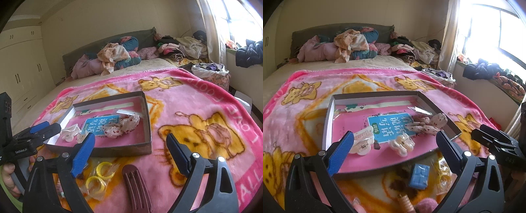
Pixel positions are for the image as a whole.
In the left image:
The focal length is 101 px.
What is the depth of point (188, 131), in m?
0.200
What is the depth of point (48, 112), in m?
0.491
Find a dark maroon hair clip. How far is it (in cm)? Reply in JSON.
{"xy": [136, 185], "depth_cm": 12.8}
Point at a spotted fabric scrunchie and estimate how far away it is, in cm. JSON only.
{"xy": [125, 126], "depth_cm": 21.4}
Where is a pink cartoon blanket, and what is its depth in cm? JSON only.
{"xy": [197, 114], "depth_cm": 23.4}
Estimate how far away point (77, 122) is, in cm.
32.7
